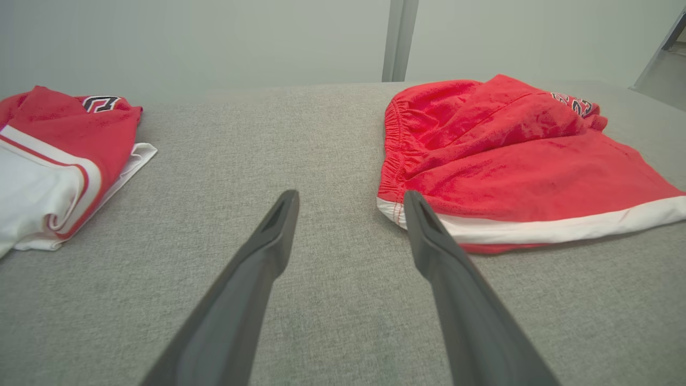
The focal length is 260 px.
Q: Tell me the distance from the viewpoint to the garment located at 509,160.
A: 21.2 centimetres
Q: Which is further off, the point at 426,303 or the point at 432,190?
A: The point at 432,190
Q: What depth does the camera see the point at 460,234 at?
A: 17.7 centimetres
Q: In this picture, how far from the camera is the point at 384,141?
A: 27.3 centimetres
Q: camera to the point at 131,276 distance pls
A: 16.0 centimetres
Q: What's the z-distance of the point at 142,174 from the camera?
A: 22.8 centimetres
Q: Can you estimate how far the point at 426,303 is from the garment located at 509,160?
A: 13.7 centimetres
